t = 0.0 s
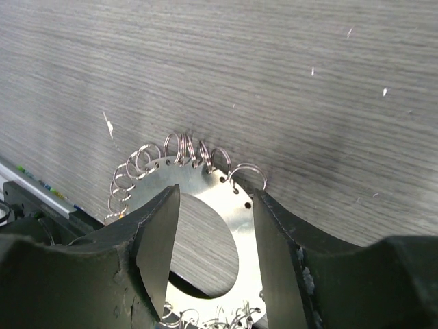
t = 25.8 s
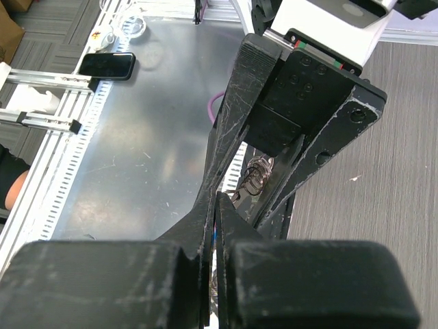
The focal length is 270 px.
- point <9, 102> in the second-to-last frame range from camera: 12.1 inches
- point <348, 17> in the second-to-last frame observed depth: 4.8 inches
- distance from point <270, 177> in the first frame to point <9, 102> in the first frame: 12.7 inches
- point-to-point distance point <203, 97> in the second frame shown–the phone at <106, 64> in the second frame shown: 10.7 inches
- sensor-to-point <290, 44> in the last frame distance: 6.0 inches
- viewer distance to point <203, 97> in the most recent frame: 23.8 inches
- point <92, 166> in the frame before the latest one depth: 9.8 inches
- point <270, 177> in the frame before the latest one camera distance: 6.3 inches
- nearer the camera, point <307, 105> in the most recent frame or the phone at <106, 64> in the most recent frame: point <307, 105> in the most recent frame
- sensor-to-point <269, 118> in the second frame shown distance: 7.6 inches
